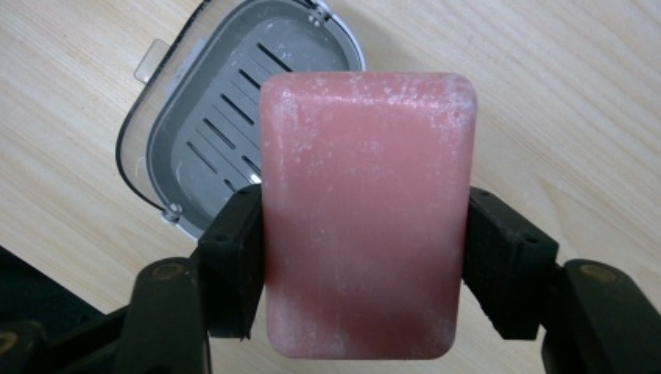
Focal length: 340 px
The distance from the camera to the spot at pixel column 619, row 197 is 20.8 centimetres.
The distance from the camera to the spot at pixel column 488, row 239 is 7.9 centimetres.
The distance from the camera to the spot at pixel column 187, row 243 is 23.5 centimetres.
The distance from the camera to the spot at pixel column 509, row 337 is 7.5 centimetres.
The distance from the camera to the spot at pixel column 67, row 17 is 20.9 centimetres.
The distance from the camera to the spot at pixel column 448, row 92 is 7.6 centimetres.
